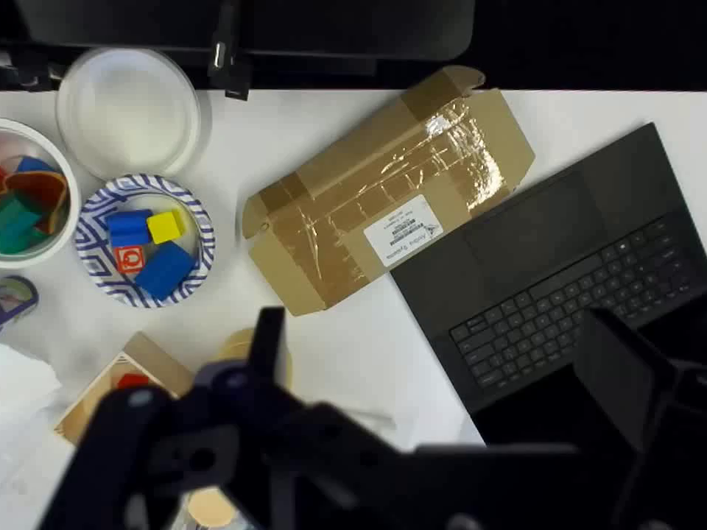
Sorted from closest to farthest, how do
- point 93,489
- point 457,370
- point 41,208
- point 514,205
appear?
point 93,489 → point 41,208 → point 514,205 → point 457,370

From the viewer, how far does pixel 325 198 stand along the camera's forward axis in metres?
0.556

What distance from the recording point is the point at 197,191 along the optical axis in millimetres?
598

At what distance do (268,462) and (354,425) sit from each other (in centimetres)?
1.9

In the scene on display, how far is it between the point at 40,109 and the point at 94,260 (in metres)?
0.170

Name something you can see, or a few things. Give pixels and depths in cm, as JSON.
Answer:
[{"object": "white table", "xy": [295, 125], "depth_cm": 59.1}, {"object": "patterned plate", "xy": [93, 246], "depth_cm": 57.2}, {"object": "taped cardboard box", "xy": [384, 185], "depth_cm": 56.0}, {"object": "unfolded laptop", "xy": [535, 228], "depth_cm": 64.5}]

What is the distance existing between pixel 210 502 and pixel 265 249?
25.7 centimetres

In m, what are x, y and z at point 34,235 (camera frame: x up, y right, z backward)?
(0.032, -0.340, -0.562)

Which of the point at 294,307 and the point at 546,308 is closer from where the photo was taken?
the point at 294,307

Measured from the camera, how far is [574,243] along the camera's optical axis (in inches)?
25.73

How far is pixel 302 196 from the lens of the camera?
1.819 ft

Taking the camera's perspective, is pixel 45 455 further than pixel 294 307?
Yes

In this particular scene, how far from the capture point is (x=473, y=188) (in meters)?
0.579

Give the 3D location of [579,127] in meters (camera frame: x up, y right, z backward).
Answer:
(0.155, 0.254, -0.622)

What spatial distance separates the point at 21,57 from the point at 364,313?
442mm

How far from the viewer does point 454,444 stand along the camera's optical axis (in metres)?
0.707

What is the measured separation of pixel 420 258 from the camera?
64.2cm

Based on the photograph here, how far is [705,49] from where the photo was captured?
3.974ft
